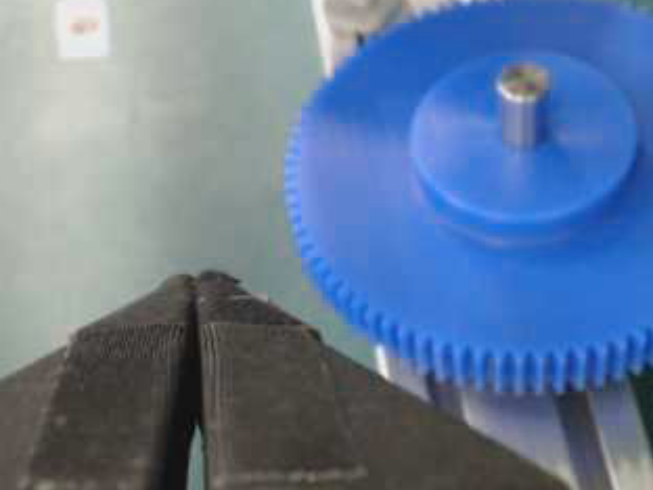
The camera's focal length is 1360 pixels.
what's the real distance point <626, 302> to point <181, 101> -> 7.1 inches
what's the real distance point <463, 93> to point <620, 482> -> 4.2 inches
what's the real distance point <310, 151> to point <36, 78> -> 5.5 inches
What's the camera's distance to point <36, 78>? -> 18.2 inches
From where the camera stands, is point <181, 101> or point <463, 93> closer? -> point <463, 93>
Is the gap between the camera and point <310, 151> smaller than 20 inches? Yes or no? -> yes
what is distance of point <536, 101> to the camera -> 13.0 inches
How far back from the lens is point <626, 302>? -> 12.9 inches
